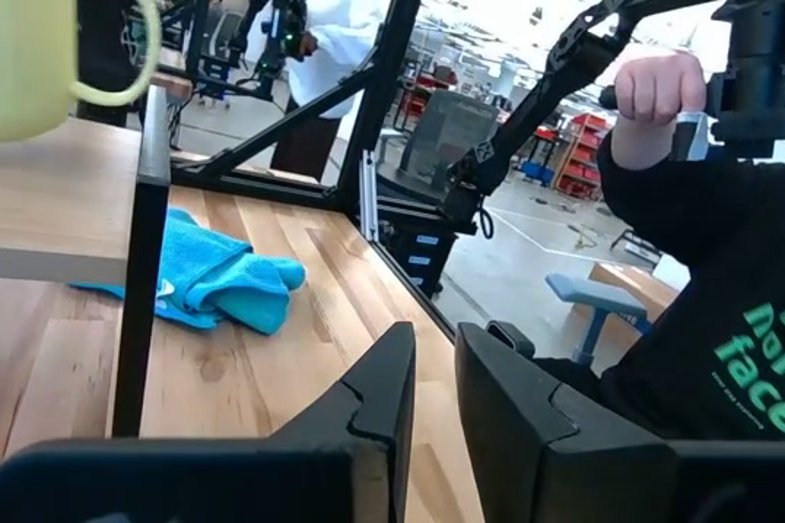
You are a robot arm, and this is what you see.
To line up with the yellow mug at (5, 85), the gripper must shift left.
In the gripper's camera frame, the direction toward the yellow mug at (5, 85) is up.
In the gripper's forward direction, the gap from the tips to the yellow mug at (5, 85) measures 10.5 cm.
